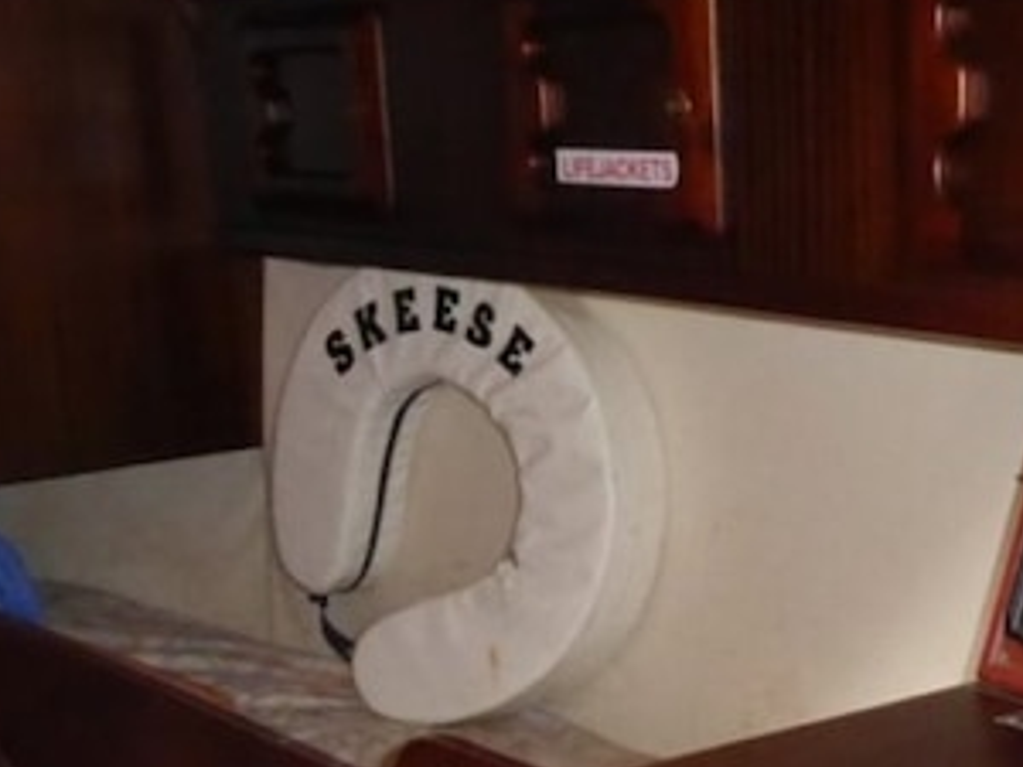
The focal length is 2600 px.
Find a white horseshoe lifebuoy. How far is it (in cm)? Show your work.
Position in the image: (547, 448)
Edge pixels: (373, 271), (557, 690)
Span in pixels = √((557 - 373)² + (690 - 271)²) = 458 px
Actual span ≈ 47.6 cm
Depth = focal length × actual span / span in pixels = 2600 × 47.6 / 458 = 270.2 cm
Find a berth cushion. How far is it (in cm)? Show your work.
Position in the image: (308, 686)
Edge pixels: (42, 605), (635, 761)
Span in pixels = √((635 - 42)² + (761 - 605)²) = 613 px
Actual span ≈ 69.5 cm
Depth = focal length × actual span / span in pixels = 2600 × 69.5 / 613 = 294.8 cm
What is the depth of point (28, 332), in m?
3.02
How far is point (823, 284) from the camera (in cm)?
221.0
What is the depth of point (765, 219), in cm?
225.4
